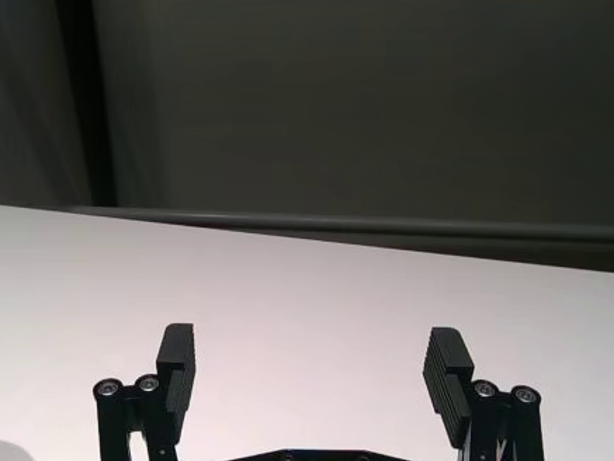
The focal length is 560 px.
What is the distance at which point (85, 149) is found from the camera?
38.31 inches

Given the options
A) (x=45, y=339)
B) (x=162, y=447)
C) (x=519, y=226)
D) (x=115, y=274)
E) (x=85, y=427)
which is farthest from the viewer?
(x=519, y=226)

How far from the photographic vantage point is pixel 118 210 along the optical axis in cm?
77.6

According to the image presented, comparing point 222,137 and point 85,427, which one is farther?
point 222,137

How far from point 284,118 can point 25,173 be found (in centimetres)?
39.8

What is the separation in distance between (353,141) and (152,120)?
0.333m

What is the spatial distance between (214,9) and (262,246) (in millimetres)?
515

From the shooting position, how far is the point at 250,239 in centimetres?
46.7

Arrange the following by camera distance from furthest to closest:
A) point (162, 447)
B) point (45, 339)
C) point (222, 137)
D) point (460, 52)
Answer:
point (222, 137) > point (460, 52) > point (45, 339) > point (162, 447)

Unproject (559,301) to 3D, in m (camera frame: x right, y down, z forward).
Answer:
(0.177, 0.050, 0.395)

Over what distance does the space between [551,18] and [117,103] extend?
67.3 centimetres

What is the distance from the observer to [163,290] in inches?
15.49

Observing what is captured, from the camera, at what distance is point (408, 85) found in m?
0.864

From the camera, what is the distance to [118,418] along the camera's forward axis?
0.418 ft

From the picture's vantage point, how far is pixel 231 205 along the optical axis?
976 millimetres

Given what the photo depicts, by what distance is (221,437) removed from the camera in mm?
272

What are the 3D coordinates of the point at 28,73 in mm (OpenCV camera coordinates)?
(-402, -226, 792)

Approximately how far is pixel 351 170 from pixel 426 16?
0.253 metres

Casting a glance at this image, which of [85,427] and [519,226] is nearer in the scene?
[85,427]

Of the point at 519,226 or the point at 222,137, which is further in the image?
the point at 222,137

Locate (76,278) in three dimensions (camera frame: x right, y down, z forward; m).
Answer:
(-0.173, 0.036, 0.404)

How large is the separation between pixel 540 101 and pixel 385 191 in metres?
0.266

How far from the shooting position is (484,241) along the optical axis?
811 millimetres
